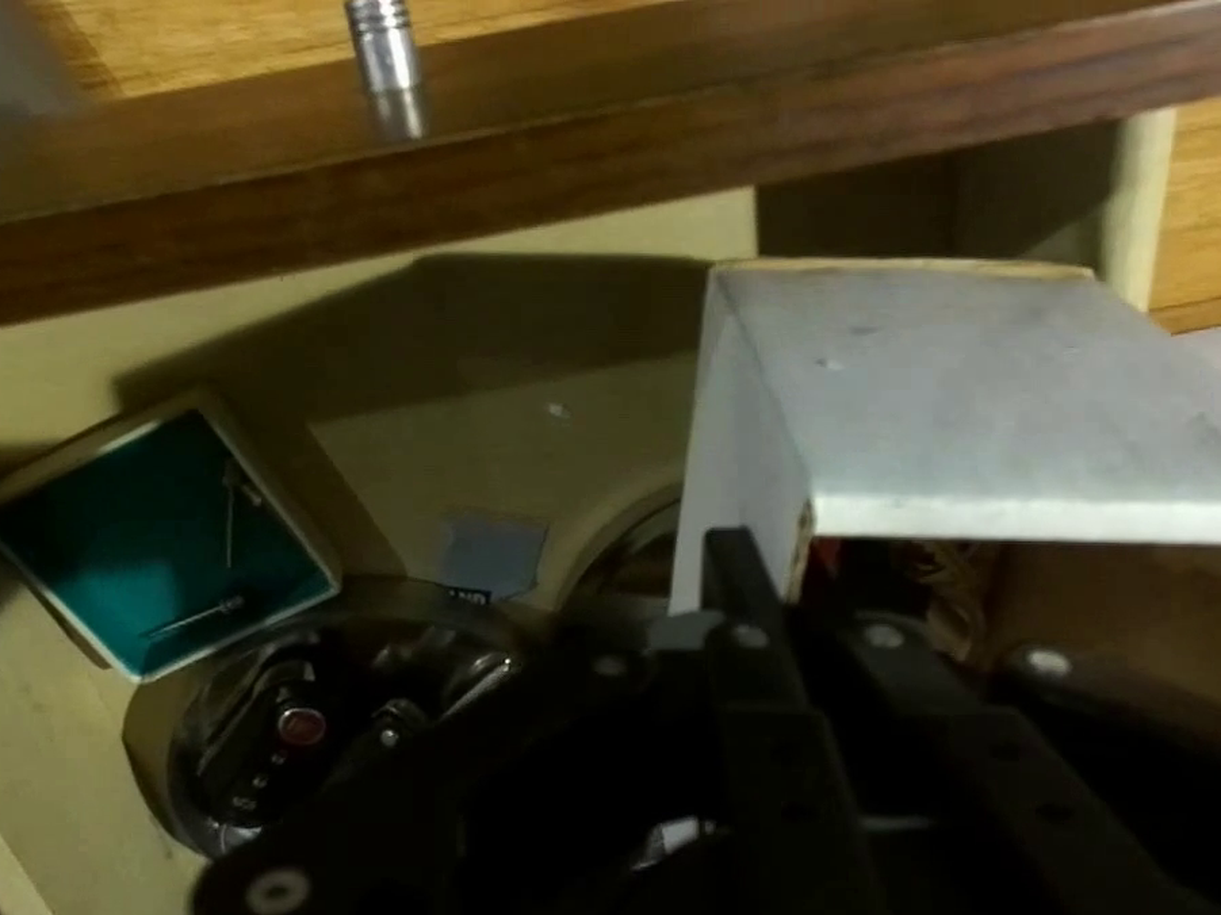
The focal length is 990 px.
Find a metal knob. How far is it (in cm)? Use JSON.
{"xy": [386, 54], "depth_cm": 18.4}
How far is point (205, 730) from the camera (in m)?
0.316
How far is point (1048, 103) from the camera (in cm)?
14.9
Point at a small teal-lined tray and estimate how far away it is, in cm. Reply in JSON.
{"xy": [131, 540], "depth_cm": 28.0}
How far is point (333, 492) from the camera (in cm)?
29.3
